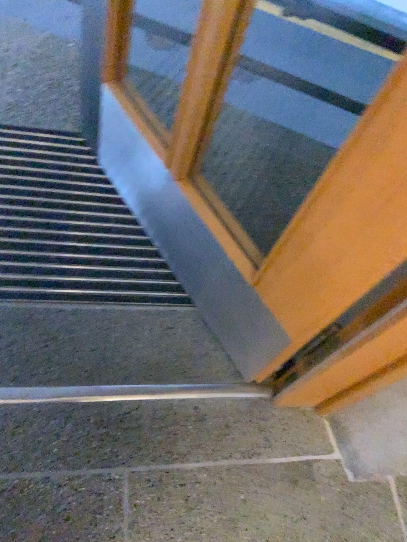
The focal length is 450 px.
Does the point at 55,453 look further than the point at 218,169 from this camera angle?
No

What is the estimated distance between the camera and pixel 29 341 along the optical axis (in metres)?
1.15

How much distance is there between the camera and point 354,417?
1.12 m

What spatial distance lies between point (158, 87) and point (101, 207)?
67 centimetres

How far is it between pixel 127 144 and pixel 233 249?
19.2 inches

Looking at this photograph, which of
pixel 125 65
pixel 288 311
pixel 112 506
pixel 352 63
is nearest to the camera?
pixel 288 311

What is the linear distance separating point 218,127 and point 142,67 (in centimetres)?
40

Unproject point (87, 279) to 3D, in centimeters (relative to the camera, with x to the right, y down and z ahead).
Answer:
(-32, 4, 127)

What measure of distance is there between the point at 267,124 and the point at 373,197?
1239 millimetres

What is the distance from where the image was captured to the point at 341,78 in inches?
138

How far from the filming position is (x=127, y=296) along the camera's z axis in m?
1.27

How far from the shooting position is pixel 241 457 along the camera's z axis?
3.68 ft

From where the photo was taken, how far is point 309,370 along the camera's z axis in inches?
40.7

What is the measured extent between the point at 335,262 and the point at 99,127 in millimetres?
970

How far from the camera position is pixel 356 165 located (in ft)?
2.16

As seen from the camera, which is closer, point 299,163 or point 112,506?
point 112,506

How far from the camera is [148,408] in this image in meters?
1.13

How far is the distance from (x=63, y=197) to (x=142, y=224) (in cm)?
26

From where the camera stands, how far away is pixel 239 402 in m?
1.19

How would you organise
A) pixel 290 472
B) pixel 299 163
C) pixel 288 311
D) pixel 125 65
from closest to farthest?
pixel 288 311 → pixel 290 472 → pixel 125 65 → pixel 299 163

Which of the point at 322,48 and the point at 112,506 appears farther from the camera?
the point at 322,48

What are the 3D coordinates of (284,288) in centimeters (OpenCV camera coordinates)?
(16, 5, 91)

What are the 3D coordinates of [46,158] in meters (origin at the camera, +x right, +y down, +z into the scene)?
(-0.50, -0.34, 1.45)
